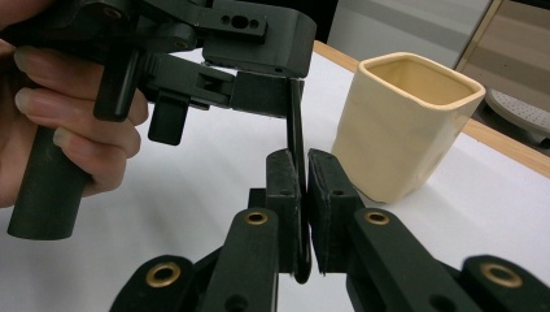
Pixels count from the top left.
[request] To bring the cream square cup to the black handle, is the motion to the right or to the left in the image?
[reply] Left.
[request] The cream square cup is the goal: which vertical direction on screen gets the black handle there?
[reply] Up.
